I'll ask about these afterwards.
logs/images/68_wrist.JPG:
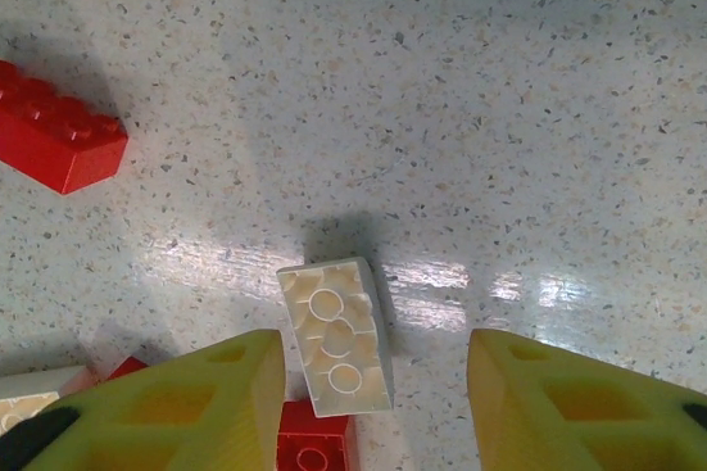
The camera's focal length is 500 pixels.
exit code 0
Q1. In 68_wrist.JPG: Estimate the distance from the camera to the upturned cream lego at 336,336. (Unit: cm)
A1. 19.3 centimeters

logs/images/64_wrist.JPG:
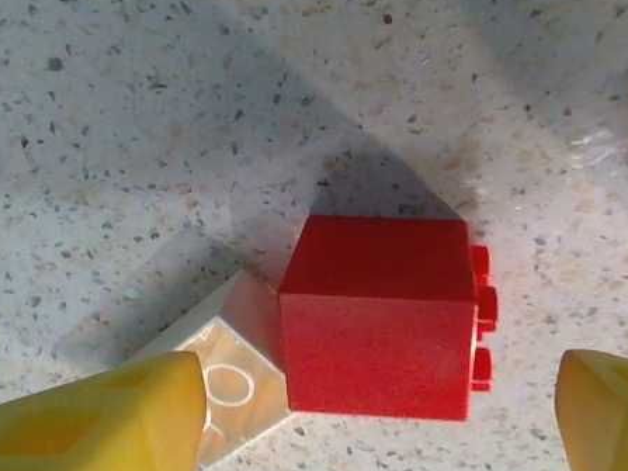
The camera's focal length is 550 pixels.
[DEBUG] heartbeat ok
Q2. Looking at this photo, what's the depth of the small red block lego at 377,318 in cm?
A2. 10.7 centimeters

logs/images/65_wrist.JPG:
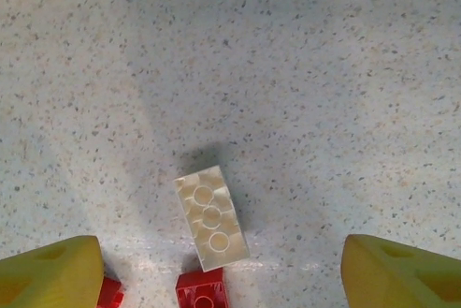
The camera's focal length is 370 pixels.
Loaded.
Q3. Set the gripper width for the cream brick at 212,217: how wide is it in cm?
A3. 3.1 centimeters

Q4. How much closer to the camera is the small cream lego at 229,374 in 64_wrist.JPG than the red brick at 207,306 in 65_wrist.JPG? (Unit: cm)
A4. 11.3 centimeters

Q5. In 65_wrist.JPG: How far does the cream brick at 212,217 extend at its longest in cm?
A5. 6.3 centimeters

